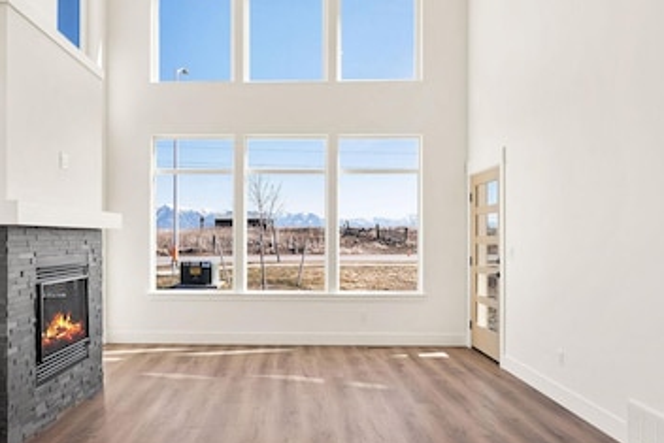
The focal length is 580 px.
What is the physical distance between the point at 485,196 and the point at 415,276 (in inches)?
51.0

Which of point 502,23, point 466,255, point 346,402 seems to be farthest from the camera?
point 466,255

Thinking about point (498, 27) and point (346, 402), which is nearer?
point (346, 402)

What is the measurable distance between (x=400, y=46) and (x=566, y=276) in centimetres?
382

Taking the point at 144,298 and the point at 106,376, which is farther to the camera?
the point at 144,298

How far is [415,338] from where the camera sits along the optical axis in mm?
6884

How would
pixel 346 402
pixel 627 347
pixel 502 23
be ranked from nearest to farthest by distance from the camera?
pixel 627 347 → pixel 346 402 → pixel 502 23

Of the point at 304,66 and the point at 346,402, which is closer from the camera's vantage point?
the point at 346,402

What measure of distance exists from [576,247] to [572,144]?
0.77m

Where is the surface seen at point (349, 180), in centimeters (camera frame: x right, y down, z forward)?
(20, -50, 711)

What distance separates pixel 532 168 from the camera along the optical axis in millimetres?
5174

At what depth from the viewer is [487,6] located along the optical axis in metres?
6.36

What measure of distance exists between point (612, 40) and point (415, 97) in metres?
3.20

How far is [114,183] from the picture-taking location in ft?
22.3

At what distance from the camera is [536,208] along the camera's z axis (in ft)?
16.7

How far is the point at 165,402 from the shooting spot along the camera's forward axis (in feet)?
14.2

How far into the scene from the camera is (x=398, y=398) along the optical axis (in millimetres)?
4612

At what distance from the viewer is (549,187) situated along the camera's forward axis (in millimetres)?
4850

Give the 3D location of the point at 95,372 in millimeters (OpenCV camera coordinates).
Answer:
(-1926, 1226, 4534)

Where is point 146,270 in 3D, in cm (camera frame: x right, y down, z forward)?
(-223, 59, 675)

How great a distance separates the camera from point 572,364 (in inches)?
174

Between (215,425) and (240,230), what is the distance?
344 cm

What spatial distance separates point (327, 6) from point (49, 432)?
5599mm
